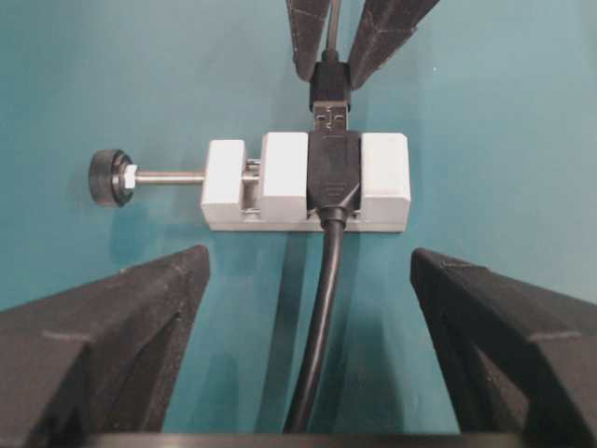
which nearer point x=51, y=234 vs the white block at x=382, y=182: the white block at x=382, y=182
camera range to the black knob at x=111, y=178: 0.18 m
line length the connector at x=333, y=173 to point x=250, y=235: 0.04 m
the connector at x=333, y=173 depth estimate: 0.17 m
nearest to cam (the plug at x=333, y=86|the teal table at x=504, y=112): the plug
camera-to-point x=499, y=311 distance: 0.11 m
